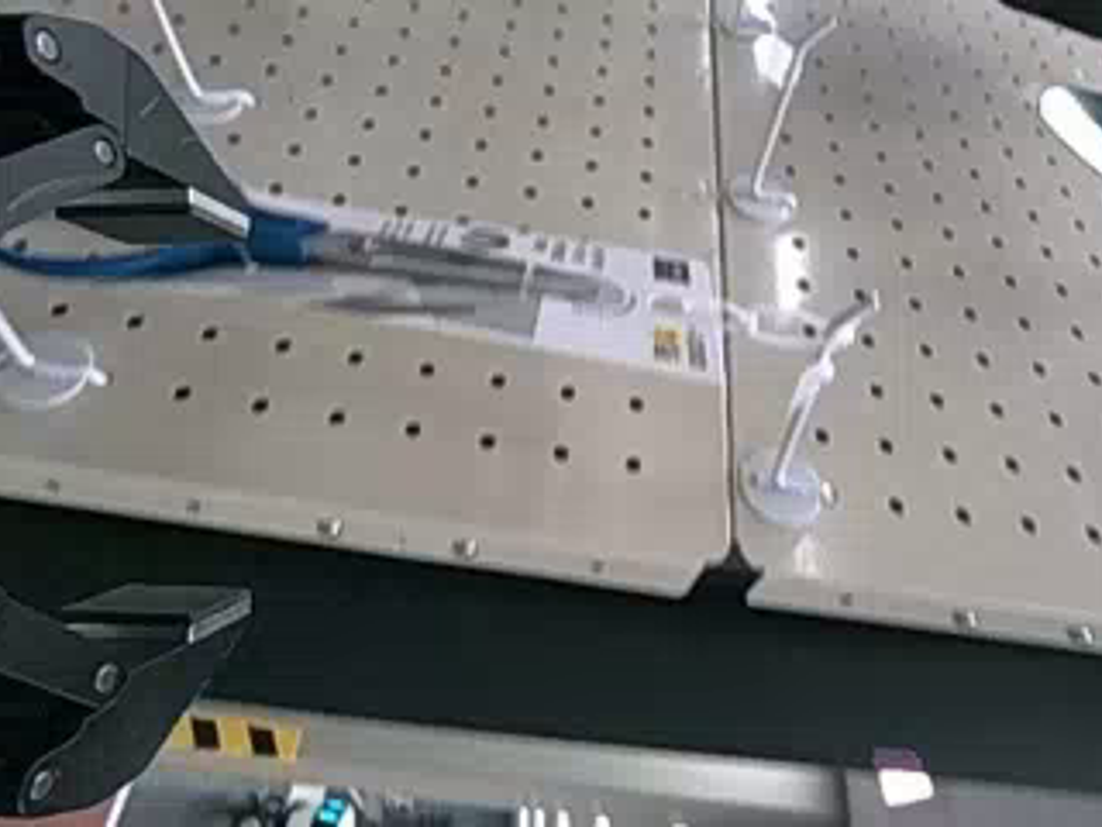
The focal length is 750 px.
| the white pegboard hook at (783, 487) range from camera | 11.5 inches |
